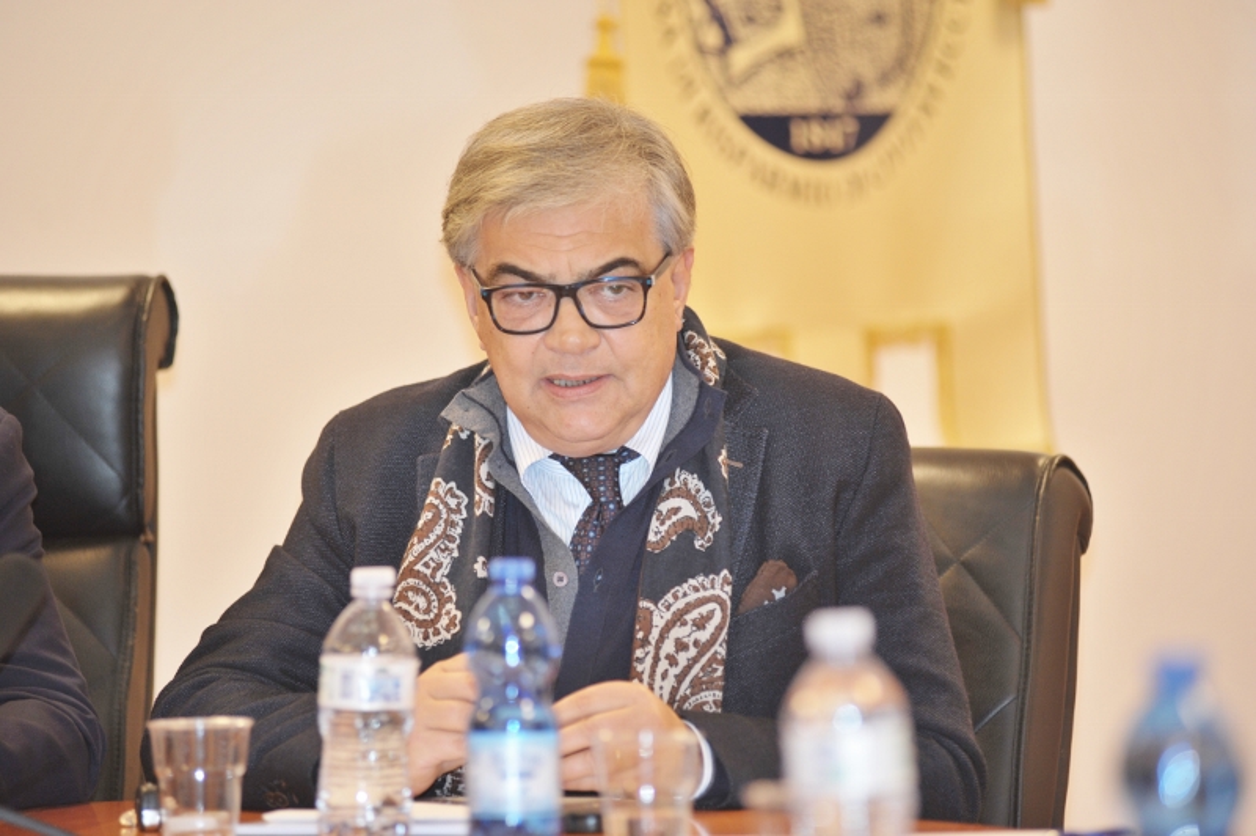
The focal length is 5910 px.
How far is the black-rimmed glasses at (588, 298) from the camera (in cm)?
460.0
